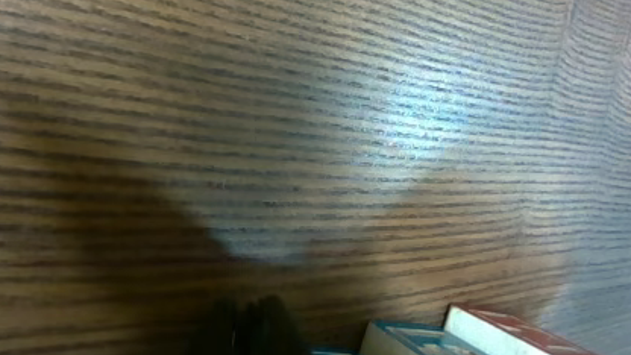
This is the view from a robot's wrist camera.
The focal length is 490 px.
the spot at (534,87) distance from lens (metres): 0.146
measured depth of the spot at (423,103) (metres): 0.120
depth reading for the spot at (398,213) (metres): 0.123
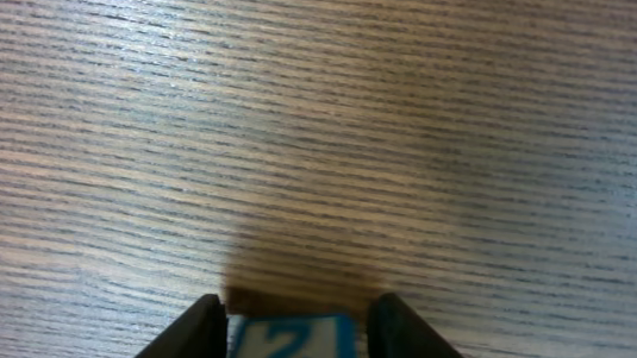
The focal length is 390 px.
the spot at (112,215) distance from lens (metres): 0.097
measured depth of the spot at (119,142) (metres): 0.093
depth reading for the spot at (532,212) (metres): 0.093
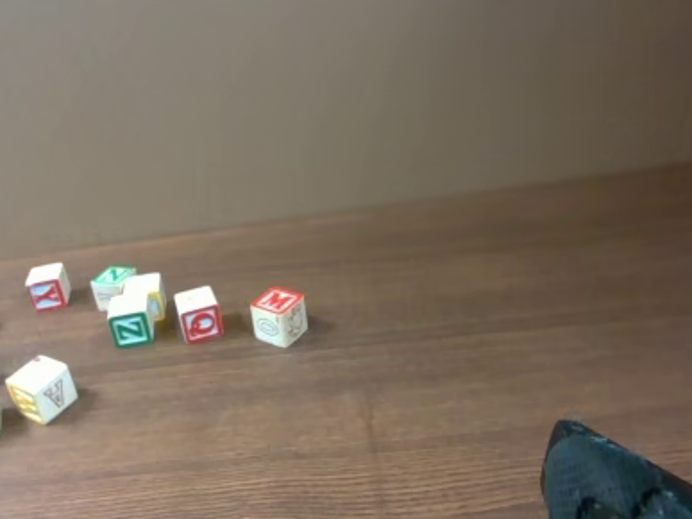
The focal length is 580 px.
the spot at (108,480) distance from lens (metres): 0.326
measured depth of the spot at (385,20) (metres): 0.561
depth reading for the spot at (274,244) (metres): 0.585
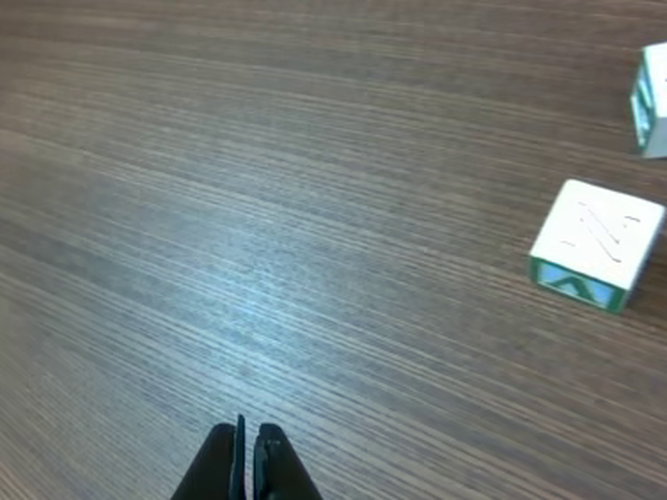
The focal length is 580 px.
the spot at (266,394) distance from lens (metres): 0.239
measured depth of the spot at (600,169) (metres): 0.238
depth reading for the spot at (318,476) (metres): 0.222
